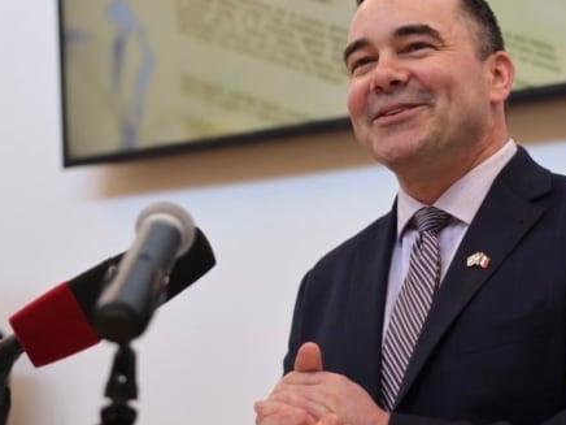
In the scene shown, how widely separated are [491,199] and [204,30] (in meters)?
1.65

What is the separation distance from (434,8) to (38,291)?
2119 millimetres

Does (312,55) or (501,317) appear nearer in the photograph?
(501,317)

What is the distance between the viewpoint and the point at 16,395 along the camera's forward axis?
153 inches

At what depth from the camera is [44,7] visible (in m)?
3.92

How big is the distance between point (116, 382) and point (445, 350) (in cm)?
68

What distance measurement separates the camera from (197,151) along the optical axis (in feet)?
11.2

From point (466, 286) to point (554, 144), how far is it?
1.00m

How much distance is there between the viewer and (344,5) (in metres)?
3.13

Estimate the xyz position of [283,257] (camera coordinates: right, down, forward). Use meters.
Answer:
(0.00, 0.12, 3.28)

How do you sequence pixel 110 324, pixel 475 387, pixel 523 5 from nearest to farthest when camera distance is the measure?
pixel 110 324, pixel 475 387, pixel 523 5

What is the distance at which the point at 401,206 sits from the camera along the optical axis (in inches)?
82.3

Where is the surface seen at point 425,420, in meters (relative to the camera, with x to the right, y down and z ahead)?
(0.19, 0.27, 1.68)

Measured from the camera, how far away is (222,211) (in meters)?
3.41

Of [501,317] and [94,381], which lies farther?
[94,381]

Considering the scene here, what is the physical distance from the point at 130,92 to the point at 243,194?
1.56 ft

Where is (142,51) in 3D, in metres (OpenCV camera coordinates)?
(-0.39, -0.45, 3.57)

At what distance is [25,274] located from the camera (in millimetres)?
3882

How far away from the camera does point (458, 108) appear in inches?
79.3

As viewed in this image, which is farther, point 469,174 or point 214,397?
point 214,397

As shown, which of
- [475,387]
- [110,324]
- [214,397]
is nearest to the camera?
[110,324]

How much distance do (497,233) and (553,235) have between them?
0.08 m

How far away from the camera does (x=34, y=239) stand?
3870 mm
